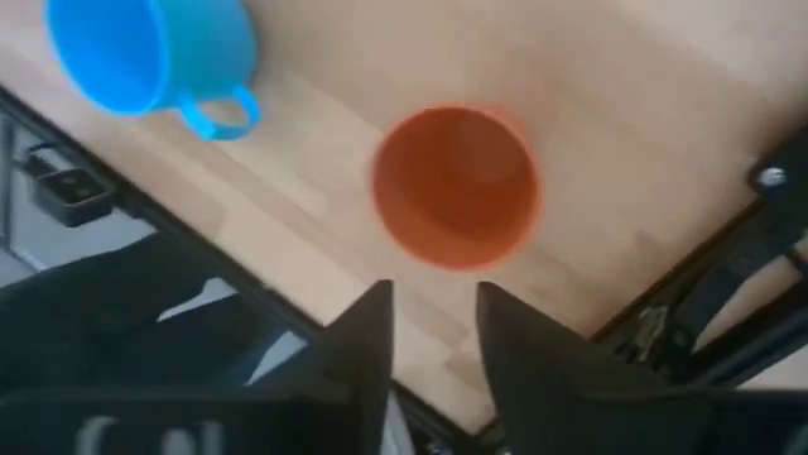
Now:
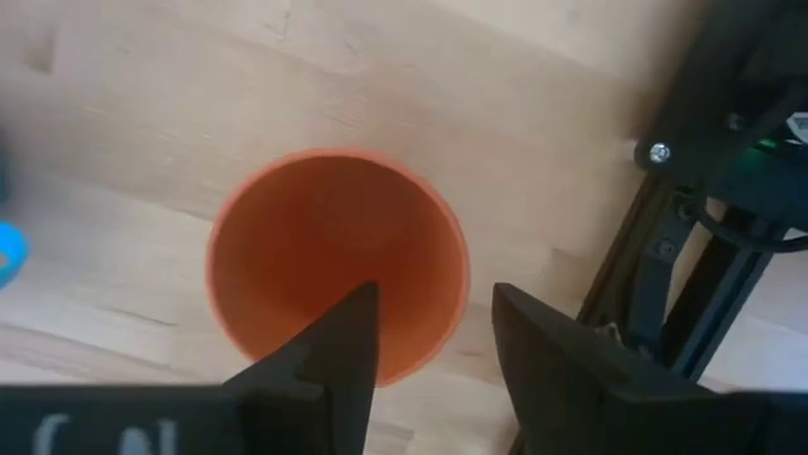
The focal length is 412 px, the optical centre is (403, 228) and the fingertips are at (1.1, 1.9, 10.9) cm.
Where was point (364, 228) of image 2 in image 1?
[484, 166]
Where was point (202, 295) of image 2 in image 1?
[359, 180]
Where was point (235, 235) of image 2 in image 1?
[394, 153]
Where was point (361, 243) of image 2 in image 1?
[478, 176]
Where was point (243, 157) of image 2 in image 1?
[413, 92]
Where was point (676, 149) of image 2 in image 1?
[791, 179]
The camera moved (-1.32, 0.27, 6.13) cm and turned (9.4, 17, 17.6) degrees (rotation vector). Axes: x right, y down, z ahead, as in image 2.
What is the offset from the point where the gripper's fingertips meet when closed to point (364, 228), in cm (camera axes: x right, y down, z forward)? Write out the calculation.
In image 1: (484, 166)
Lens distortion: small, but the parallax is too slight for a reliable depth
Depth by eye ≈ 20.0 cm
Right of the camera = (x − centre x) × depth / focal length = (364 − 403) × 20.0 / 412 = -1.9 cm
Down from the camera = (y − centre y) × depth / focal length = (228 − 228) × 20.0 / 412 = 0.0 cm
Offset = (right, down, depth) − fingertips = (-1.9, 0.0, 20.0) − (1.1, 1.9, 10.9) = (-3.0, -1.9, 9.1) cm
Would closing now pinch that exact spot? no
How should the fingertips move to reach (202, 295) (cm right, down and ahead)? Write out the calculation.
In image 1: (359, 180)
Lens distortion: small, but the parallax is too slight for a reliable depth
Depth by eye ≈ 21.6 cm
Right of the camera = (x − centre x) × depth / focal length = (202 − 403) × 21.6 / 412 = -10.5 cm
Down from the camera = (y − centre y) × depth / focal length = (295 − 228) × 21.6 / 412 = 3.5 cm
Offset = (right, down, depth) − fingertips = (-10.5, 3.5, 21.6) − (1.1, 1.9, 10.9) = (-11.6, 1.6, 10.7) cm
Would closing now pinch that exact spot? no
